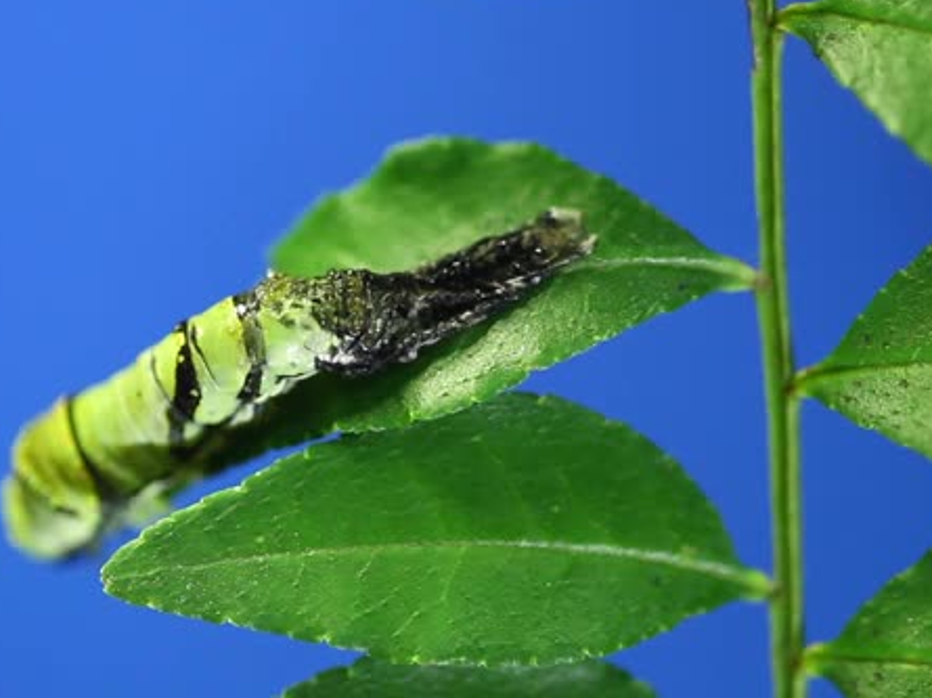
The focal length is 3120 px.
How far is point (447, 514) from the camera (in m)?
0.17
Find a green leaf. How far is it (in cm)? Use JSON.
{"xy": [449, 539], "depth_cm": 17.1}
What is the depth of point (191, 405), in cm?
18.1
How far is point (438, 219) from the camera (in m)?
0.16
